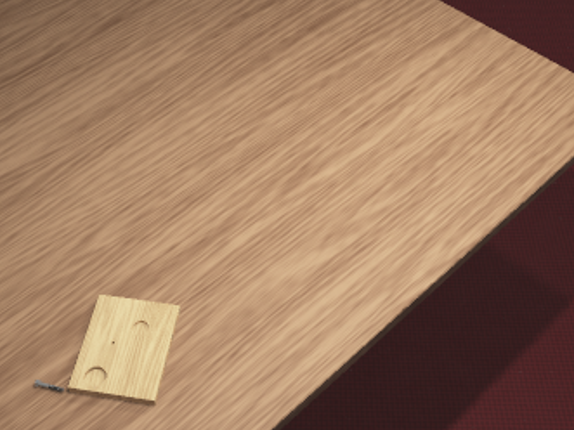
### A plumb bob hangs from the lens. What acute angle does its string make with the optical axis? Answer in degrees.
40 degrees.

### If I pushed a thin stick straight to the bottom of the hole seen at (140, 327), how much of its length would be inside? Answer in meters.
0.005 m.

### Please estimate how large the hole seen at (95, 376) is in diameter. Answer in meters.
0.030 m.

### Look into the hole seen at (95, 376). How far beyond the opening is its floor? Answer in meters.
0.007 m.

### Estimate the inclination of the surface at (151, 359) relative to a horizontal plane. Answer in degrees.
0 degrees.

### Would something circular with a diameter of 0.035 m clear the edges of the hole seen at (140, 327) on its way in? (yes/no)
No.

